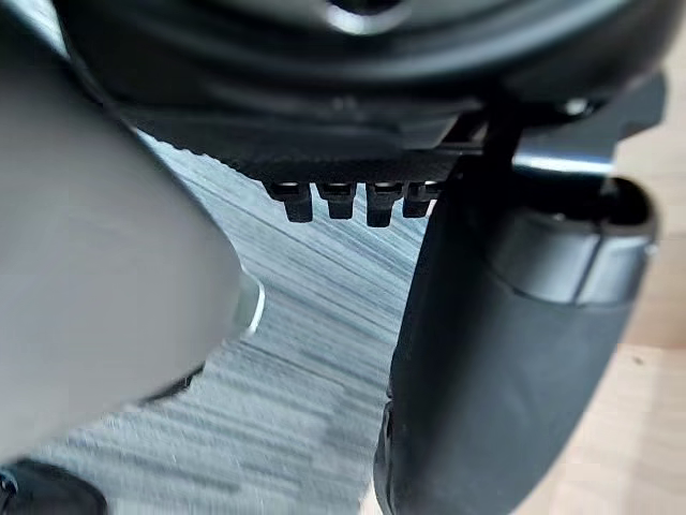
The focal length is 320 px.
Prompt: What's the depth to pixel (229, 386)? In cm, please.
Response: Roughly 47.9 cm from the viewpoint.

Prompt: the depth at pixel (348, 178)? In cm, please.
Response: Looks like 8.2 cm.

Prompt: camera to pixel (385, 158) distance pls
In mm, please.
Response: The depth is 61 mm.

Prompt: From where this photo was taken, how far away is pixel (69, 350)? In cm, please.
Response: Depth: 8.3 cm.

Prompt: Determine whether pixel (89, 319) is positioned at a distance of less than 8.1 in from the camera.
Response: Yes.

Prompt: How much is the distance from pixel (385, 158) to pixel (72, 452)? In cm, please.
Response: I'd say 55.5 cm.

